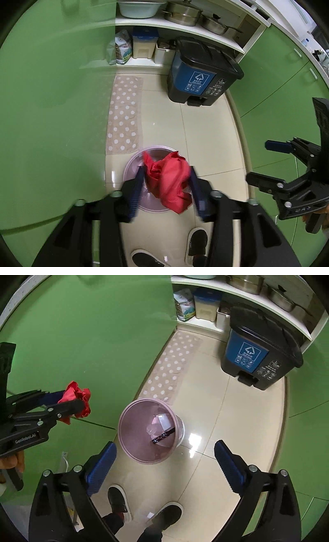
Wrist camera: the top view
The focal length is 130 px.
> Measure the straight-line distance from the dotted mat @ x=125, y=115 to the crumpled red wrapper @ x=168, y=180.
roughly 0.698 m
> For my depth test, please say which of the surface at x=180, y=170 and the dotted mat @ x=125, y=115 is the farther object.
the dotted mat @ x=125, y=115
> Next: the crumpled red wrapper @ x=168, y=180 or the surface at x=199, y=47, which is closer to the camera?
the crumpled red wrapper @ x=168, y=180
